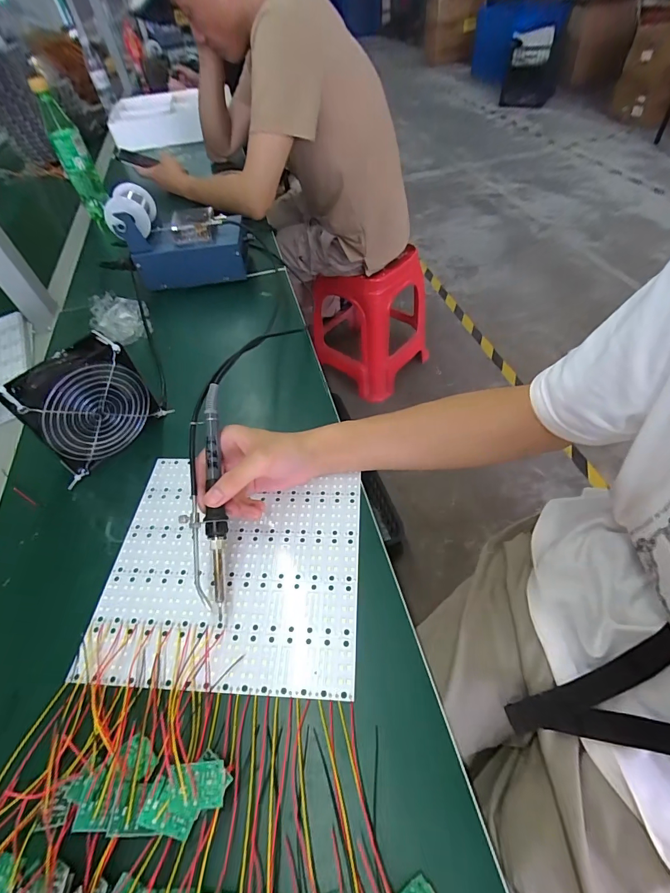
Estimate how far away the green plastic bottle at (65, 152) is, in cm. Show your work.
Edge pixels: (31, 76), (106, 228)
True size ≈ 34.4 cm
Size in the image = √((106 − 31)² + (228 − 76)²) = 169 px
Focal length ≈ 400 px
Depth = focal length × true size ÷ size in the image = 400 × 34.4 ÷ 169 = 81.4 cm
